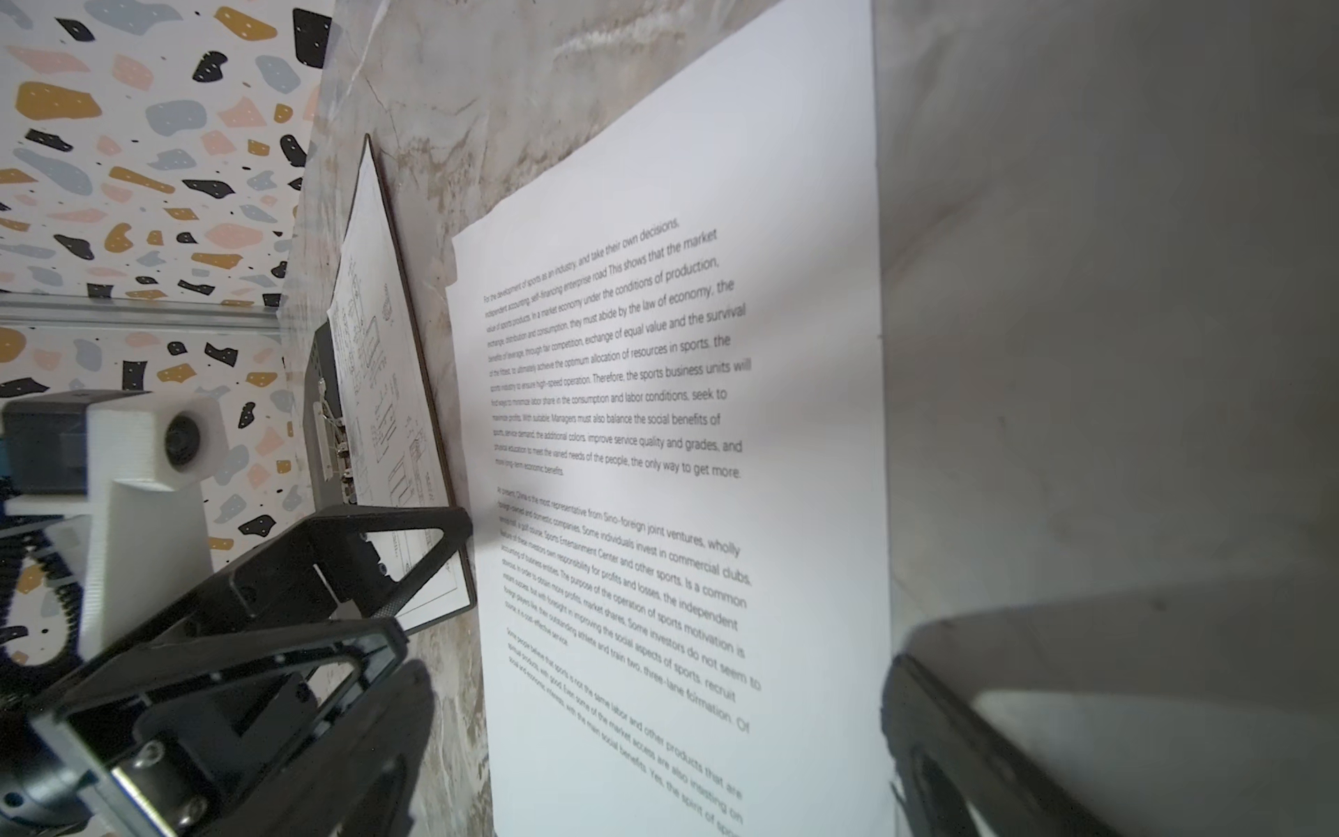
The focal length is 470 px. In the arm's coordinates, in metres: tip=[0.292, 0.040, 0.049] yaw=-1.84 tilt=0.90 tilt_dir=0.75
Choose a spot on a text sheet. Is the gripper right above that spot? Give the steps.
Text sheet: pixel (689, 434)
Where the gripper would land: (759, 620)
Offset right in the picture ≈ -0.022 m
Offset up in the picture ≈ 0.043 m
Picture right, in the arm's axes = (cos(yaw), sin(yaw)) = (cos(-1.84), sin(-1.84)) = (-0.266, -0.964)
Picture up, in the arm's axes = (-sin(yaw), cos(yaw)) = (0.964, -0.266)
Move = offset right · picture right + offset up · picture up = -0.022 · (-0.266, -0.964) + 0.043 · (0.964, -0.266) = (0.047, 0.010) m
Goal = tip + move = (0.292, 0.040) + (0.047, 0.010) = (0.339, 0.050) m
Length of the move = √(0.047² + 0.010²) = 0.048 m
Lined up (within 0.02 m)? 0.048 ≥ 0.02, so no
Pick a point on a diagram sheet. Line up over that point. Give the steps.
Diagram sheet: pixel (377, 377)
Where the gripper would land: (759, 620)
Offset right in the picture ≈ -0.337 m
Offset up in the picture ≈ 0.066 m
Picture right, in the arm's axes = (cos(yaw), sin(yaw)) = (cos(-1.84), sin(-1.84)) = (-0.266, -0.964)
Picture up, in the arm's axes = (-sin(yaw), cos(yaw)) = (0.964, -0.266)
Move = offset right · picture right + offset up · picture up = -0.337 · (-0.266, -0.964) + 0.066 · (0.964, -0.266) = (0.153, 0.307) m
Goal = tip + move = (0.292, 0.040) + (0.153, 0.307) = (0.445, 0.347) m
Length of the move = √(0.153² + 0.307²) = 0.343 m
Lined up already (within 0.02 m)? 0.343 ≥ 0.02, so no
